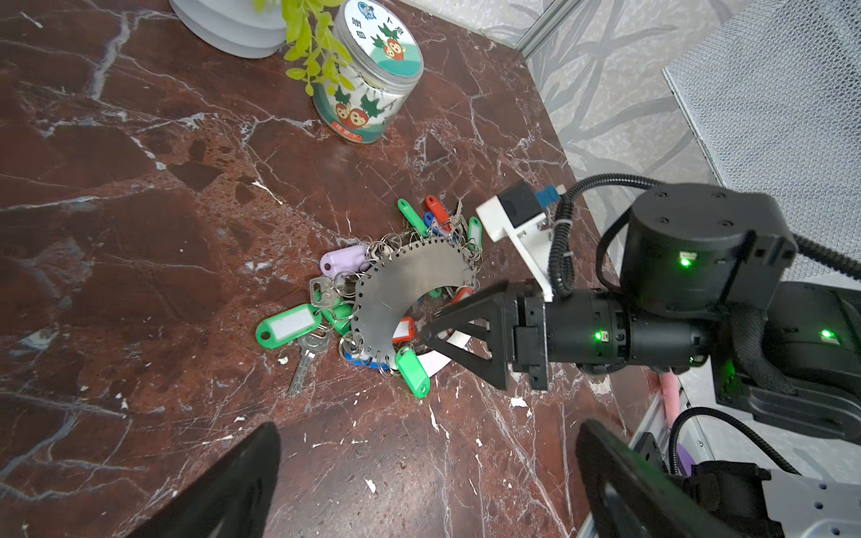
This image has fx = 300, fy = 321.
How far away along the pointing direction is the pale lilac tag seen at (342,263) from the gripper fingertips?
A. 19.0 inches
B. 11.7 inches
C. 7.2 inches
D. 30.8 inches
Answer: C
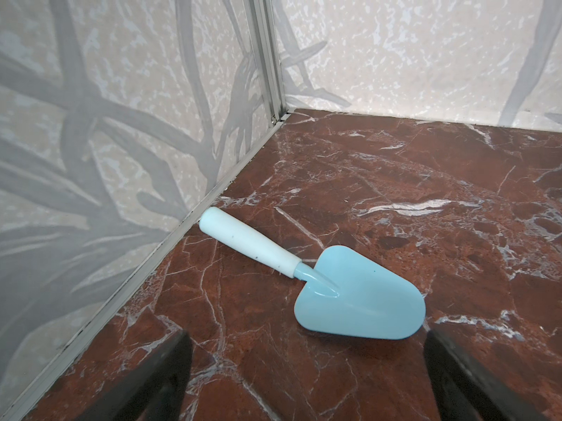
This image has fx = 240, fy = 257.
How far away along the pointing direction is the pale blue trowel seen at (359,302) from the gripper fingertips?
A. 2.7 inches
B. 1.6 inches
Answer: A
